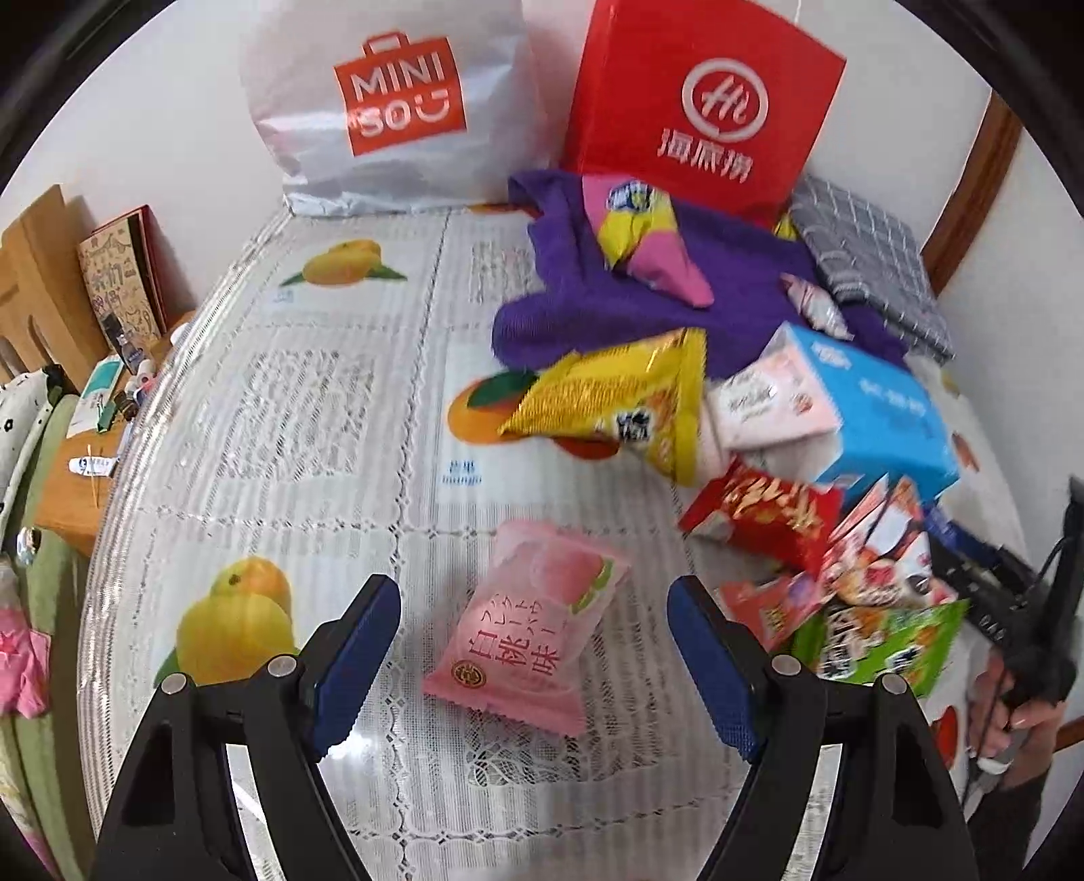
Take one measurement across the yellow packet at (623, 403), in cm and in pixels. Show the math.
Real size: about 7.6 cm
Edge pixels: (522, 397), (702, 408)
Apparent size = sqrt((702 - 522)^2 + (408 - 397)^2) = 180 px
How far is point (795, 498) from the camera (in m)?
0.154
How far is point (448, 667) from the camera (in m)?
0.125
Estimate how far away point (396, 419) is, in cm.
18.1
